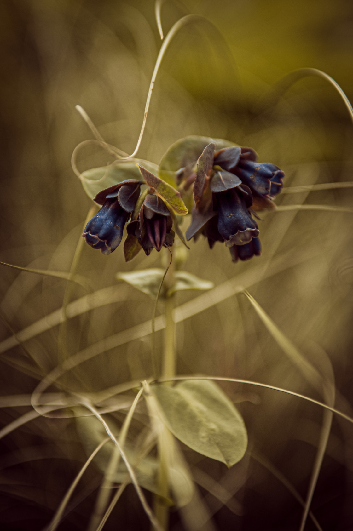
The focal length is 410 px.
Question: I'd like to know the width of the oval green leaf @ [204, 419].
Answer: 1.8 centimeters

Question: How wide should I open the fingers to get around the plant stem @ [169, 339]?
Answer: 0.3 centimeters

Question: Distance of the thick green stem @ [166, 373] relative to the oval green leaf @ [204, 419]?
Answer: 2.0 centimeters

Question: depth of the plant stem @ [169, 339]
Answer: 13.1 centimeters

